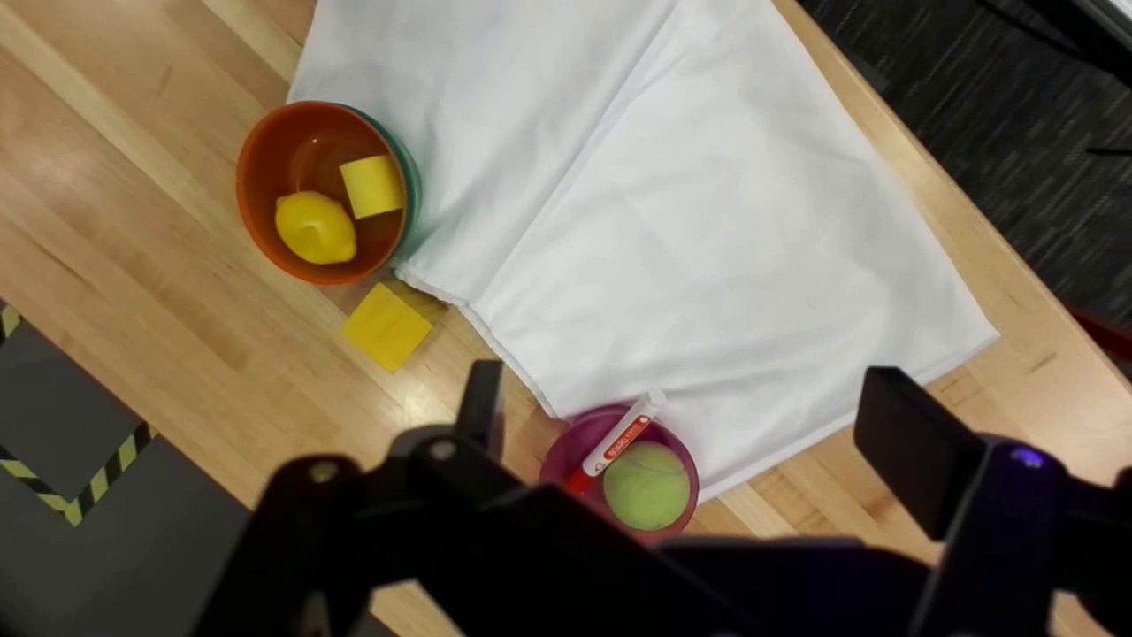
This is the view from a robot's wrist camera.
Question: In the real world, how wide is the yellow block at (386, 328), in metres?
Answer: 0.051

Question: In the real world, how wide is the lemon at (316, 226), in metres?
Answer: 0.053

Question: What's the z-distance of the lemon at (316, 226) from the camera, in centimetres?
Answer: 44.0

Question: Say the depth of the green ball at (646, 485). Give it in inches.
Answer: 18.4

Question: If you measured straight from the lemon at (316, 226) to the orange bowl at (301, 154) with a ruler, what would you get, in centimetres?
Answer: 6.9

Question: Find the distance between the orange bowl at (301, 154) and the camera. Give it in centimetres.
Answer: 47.2

